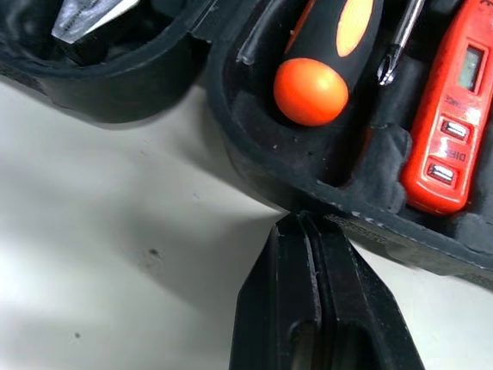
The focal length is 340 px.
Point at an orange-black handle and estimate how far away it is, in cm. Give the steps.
Pixel: (329, 46)
Endpoints: (289, 41), (362, 70)
Apparent size = √((362 − 289)² + (70 − 41)²) = 79 px
True size ≈ 2.2 cm
Distance = focal length × true size / apparent size = 340 × 2.2 / 79 = 9.5 cm
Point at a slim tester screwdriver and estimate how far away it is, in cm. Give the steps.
Pixel: (452, 116)
Endpoints: (423, 95), (488, 111)
Apparent size = √((488 − 423)² + (111 − 95)²) = 67 px
True size ≈ 1.9 cm
Distance = focal length × true size / apparent size = 340 × 1.9 / 67 = 9.6 cm
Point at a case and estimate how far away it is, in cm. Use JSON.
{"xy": [337, 169], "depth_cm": 10.0}
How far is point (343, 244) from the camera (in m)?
0.080
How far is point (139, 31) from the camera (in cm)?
10.3
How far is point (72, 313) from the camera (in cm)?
9.0
